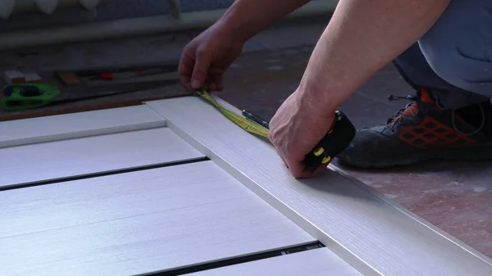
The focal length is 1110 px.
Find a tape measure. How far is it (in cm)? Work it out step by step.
Location: (318, 151)
Edges: (197, 92), (348, 146)
Size in the image = √((348 − 197)² + (146 − 92)²) = 160 px
True size ≈ 23.0 cm
Distance = focal length × true size ÷ size in the image = 1110 × 23.0 ÷ 160 = 159.6 cm
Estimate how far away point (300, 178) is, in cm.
163.3
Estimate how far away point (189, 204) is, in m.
1.57
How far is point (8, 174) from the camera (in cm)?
169.3
